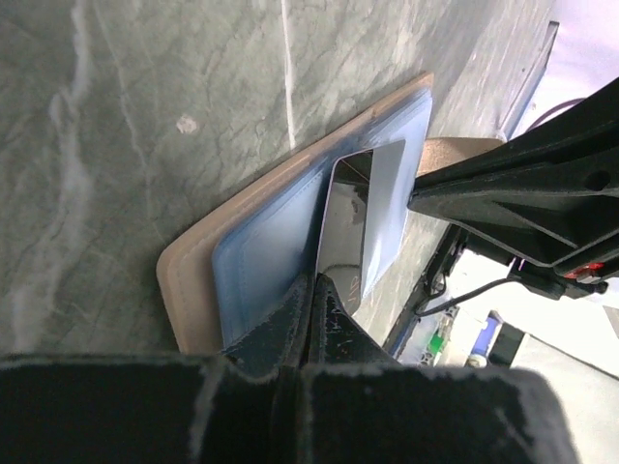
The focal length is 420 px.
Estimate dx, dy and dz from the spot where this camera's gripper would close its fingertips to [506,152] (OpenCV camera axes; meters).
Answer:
(0.085, -0.054, 0.033)

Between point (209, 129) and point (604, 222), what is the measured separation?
0.170 m

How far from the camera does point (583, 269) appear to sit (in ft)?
0.646

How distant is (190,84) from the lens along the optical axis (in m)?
0.084

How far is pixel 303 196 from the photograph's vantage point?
13.1cm

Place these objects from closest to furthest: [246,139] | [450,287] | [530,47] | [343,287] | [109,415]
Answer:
[109,415]
[246,139]
[343,287]
[530,47]
[450,287]

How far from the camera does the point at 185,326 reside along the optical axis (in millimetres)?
107

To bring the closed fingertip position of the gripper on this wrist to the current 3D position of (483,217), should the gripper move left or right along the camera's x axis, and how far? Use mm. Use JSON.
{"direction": "right", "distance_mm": 83}

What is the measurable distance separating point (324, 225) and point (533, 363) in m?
2.741

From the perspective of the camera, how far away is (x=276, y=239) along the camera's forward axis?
12.7 cm

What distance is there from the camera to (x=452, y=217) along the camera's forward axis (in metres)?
0.208

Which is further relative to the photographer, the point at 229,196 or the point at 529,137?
the point at 529,137

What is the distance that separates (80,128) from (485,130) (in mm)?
386

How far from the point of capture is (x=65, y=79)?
0.213 feet

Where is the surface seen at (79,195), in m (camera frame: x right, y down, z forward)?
(-0.040, -0.006, 0.075)

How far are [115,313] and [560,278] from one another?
428 mm

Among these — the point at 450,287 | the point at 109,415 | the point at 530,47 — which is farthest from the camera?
the point at 450,287

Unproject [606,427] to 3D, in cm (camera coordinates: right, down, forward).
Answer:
(166.7, 109.9, 221.1)

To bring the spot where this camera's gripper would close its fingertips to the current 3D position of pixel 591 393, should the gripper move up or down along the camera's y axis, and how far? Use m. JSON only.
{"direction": "down", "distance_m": 0.920}

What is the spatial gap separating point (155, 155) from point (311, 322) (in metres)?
0.050

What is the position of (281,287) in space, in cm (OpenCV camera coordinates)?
(-0.9, 1.9, 14.1)

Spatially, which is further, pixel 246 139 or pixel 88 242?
pixel 246 139

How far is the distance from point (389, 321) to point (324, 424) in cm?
35.4

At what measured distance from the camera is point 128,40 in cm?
7.0

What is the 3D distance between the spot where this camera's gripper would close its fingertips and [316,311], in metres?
0.043

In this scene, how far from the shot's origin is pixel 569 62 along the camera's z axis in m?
0.557
